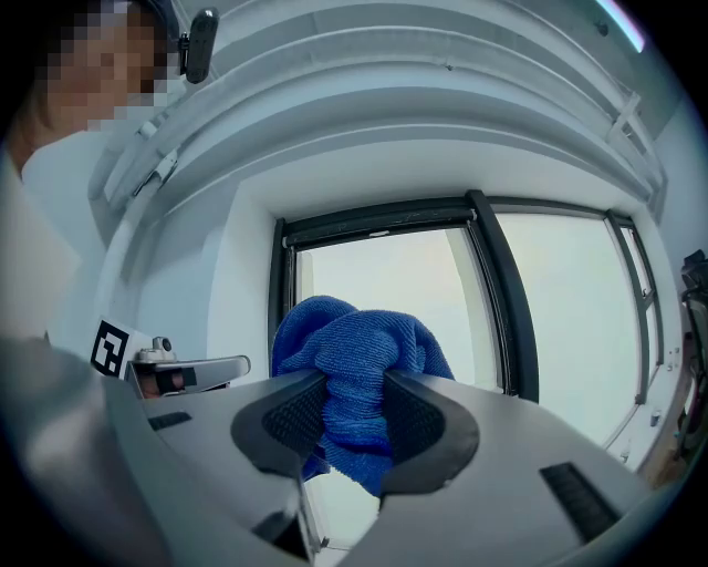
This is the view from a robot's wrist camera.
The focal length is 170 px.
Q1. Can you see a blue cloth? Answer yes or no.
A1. yes

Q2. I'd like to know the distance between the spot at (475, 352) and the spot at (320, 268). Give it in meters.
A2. 0.746 m

